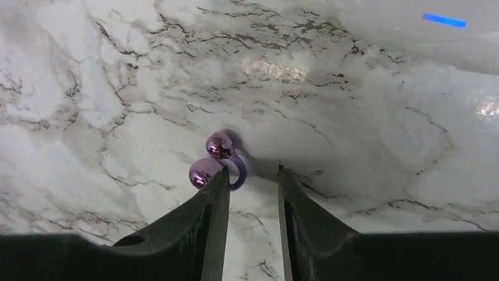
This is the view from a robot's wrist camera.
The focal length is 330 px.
gripper advance to level with the purple earbud at (219, 145) (cm): 1.4
the purple earbud at (219, 145) left-right relation to gripper: left
